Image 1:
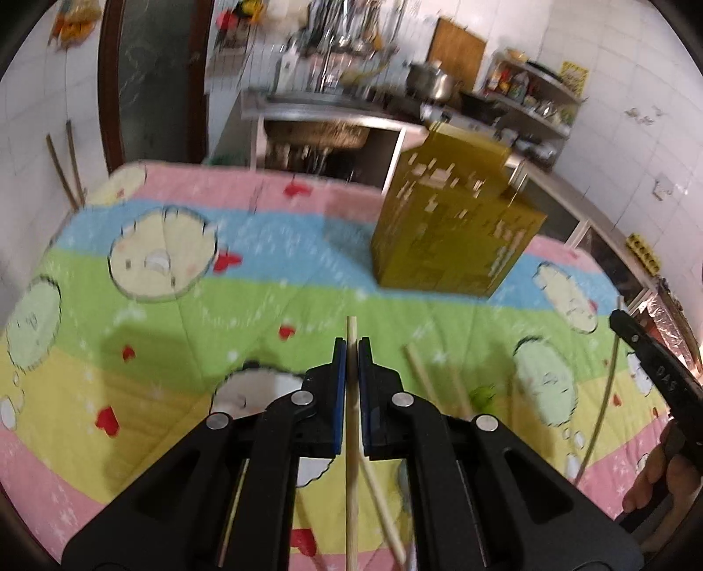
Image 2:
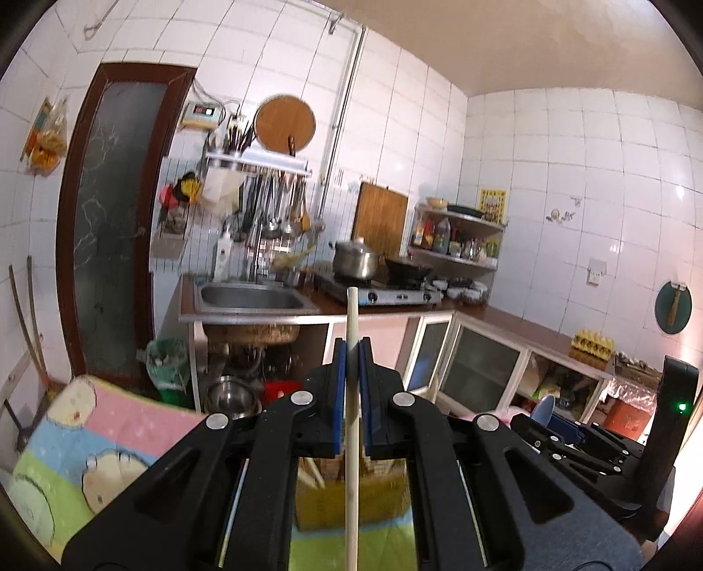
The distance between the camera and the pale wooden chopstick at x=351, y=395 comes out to 11 cm.
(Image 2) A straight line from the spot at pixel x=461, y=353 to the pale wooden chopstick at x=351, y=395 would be 171 cm long.
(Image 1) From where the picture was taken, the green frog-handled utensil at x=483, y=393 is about 21 cm away.
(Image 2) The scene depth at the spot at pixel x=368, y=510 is 24 cm.
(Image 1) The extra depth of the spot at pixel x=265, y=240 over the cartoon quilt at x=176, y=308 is 8 cm.
